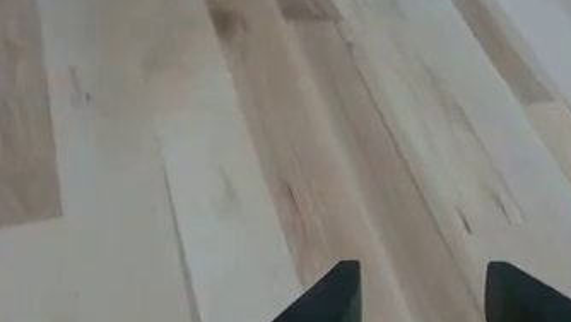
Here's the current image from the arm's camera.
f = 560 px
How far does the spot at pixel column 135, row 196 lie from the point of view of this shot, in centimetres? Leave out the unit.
25.9
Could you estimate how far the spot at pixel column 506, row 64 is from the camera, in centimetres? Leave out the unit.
36.9
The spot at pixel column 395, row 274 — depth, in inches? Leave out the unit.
10.0
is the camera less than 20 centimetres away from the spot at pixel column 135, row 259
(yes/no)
No
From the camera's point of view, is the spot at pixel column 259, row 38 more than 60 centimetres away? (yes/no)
No
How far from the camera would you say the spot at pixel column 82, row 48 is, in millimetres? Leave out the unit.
309
